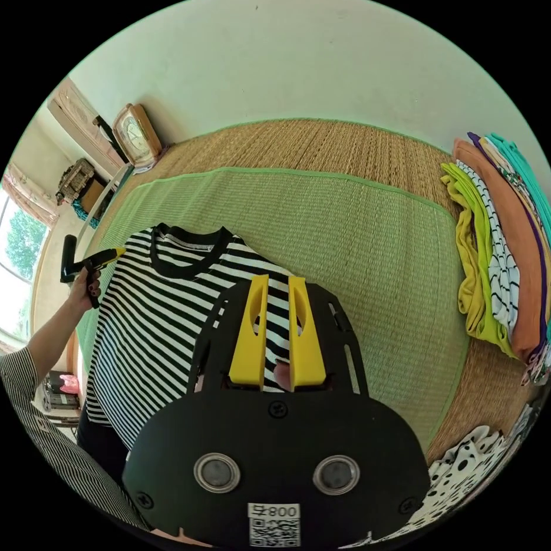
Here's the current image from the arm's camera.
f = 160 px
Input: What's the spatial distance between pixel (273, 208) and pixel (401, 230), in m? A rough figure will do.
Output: 0.18 m
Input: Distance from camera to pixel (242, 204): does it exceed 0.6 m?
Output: nope
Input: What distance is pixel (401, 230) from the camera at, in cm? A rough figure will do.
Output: 17 cm
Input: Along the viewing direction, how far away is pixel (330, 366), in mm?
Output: 61 mm
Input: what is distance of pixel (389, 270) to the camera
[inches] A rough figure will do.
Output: 6 in
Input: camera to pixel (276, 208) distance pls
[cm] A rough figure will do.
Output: 23 cm
